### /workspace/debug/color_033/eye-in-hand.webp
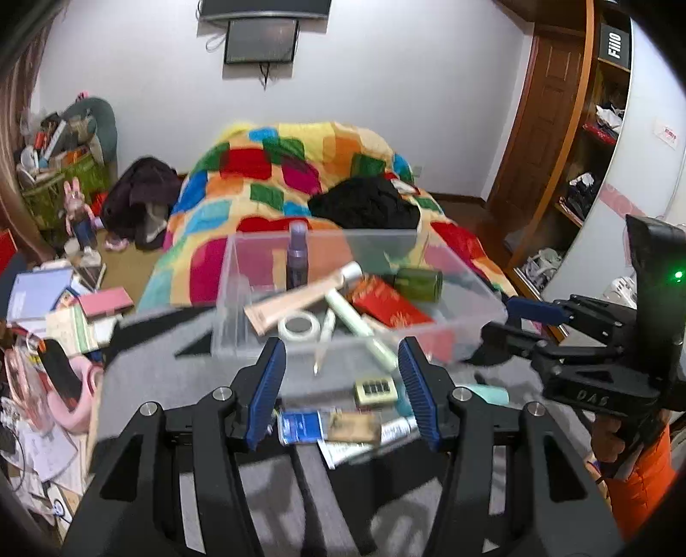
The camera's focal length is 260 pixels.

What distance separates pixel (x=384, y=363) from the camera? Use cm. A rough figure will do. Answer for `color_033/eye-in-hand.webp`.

about 21 centimeters

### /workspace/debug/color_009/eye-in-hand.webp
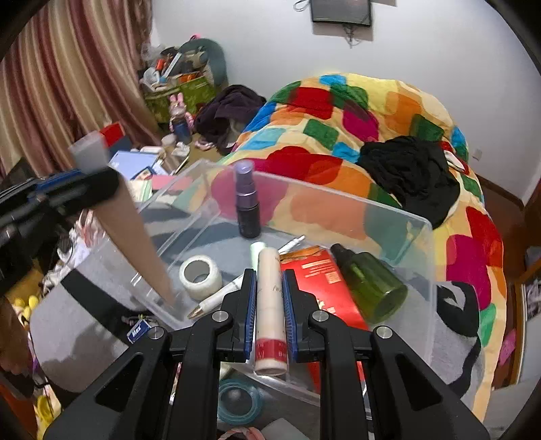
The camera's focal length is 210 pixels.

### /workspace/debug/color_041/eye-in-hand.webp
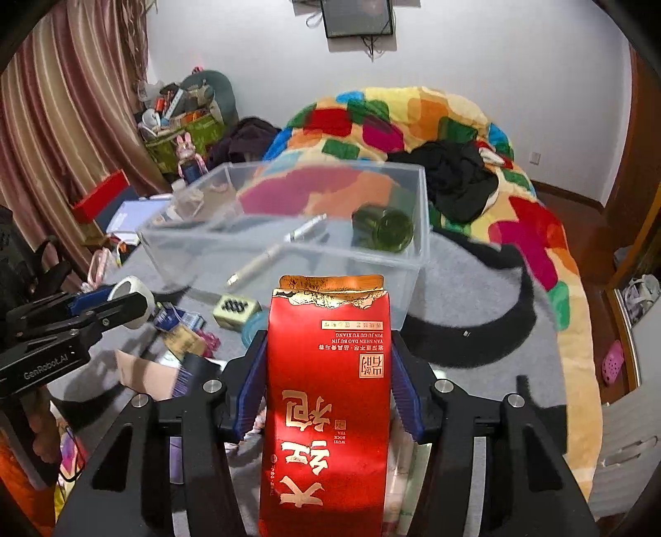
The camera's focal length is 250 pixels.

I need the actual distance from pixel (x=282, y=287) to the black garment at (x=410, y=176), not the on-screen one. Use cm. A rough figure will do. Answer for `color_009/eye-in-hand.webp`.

about 49 centimeters

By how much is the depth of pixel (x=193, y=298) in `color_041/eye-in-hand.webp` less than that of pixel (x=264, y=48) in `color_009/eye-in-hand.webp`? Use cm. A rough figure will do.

93 centimeters

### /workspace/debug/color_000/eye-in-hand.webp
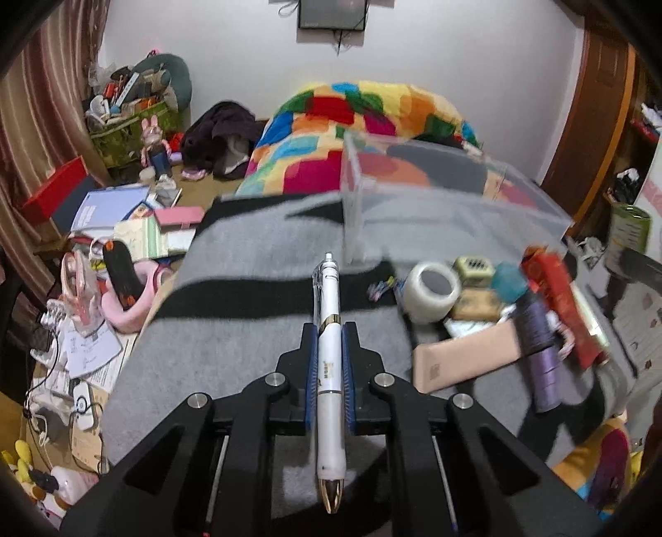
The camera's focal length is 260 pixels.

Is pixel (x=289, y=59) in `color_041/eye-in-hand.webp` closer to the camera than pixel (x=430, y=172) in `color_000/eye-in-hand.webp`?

no

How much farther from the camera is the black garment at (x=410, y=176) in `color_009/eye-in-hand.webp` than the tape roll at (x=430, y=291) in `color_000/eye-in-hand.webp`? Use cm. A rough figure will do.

25 centimeters

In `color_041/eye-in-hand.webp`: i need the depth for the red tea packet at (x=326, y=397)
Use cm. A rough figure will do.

about 10 centimeters

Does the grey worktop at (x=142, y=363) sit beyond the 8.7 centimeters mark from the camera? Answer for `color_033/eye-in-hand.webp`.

yes

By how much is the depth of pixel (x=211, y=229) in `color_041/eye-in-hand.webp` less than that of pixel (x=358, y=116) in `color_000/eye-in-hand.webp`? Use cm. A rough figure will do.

42 centimeters

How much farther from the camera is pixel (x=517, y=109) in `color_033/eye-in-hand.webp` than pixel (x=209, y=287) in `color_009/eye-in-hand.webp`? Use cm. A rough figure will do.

138 centimeters

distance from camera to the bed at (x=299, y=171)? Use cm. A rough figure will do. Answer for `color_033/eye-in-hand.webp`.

about 77 centimeters

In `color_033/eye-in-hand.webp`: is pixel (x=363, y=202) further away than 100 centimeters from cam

no

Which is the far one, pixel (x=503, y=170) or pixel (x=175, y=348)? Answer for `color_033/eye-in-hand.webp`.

pixel (x=503, y=170)

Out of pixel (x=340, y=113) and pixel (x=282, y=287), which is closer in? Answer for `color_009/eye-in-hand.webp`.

pixel (x=282, y=287)

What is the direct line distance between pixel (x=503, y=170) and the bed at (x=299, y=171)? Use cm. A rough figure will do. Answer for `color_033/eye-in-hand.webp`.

about 206 centimeters

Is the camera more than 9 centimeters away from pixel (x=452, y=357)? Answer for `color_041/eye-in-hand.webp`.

yes

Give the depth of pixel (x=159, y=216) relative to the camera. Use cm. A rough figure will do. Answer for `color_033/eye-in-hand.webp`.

about 70 centimeters

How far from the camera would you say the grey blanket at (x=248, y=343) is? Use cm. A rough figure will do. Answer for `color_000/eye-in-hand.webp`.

about 15 centimeters

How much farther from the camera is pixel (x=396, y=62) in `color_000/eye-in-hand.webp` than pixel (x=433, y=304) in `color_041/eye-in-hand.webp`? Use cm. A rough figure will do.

102 centimeters

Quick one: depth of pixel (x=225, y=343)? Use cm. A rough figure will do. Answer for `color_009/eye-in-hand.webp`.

about 7 centimeters

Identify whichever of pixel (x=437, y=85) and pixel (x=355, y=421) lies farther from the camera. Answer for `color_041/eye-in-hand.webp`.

pixel (x=437, y=85)

